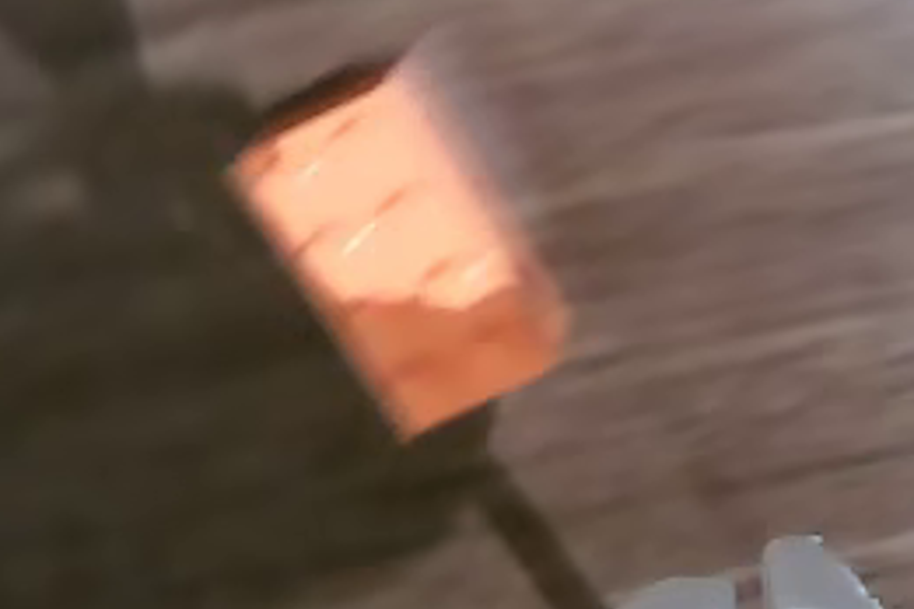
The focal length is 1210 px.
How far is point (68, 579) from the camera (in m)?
0.14
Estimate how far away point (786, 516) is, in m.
0.14
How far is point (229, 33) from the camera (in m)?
0.12
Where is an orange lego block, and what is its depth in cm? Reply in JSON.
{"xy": [404, 253], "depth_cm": 12.0}
